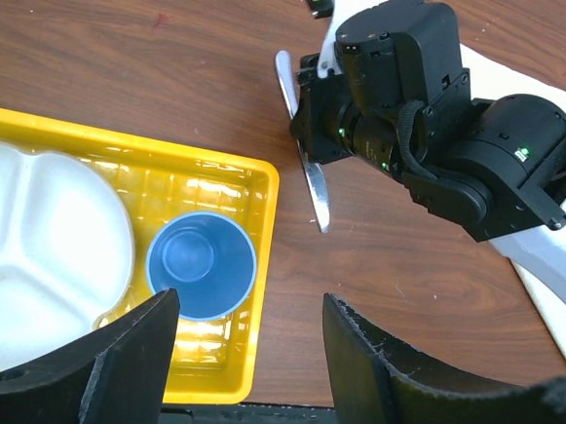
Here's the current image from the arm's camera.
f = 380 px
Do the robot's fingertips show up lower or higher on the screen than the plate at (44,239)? In the camera image, the robot's fingertips appear lower than the plate at (44,239).
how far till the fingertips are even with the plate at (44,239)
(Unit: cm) Looks like 15.8cm.
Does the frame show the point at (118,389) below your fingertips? Yep.
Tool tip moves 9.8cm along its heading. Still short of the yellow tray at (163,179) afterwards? yep
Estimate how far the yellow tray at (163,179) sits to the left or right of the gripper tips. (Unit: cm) Looks like 10.7cm left.
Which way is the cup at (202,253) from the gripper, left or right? Confirmed: left.
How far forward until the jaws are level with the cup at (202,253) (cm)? 18.8cm ahead.
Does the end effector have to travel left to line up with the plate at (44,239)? yep
